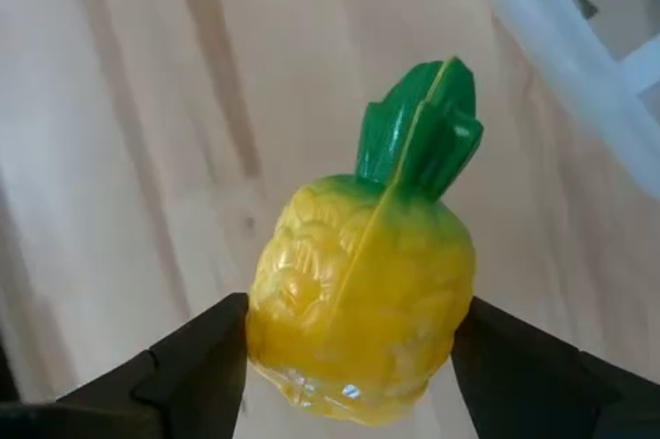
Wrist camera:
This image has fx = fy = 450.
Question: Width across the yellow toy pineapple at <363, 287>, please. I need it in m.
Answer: 0.039 metres or so.

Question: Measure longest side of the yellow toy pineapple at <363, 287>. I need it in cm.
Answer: Best guess, 7.8 centimetres.

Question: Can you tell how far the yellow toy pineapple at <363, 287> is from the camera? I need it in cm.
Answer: 8.3 centimetres, roughly.

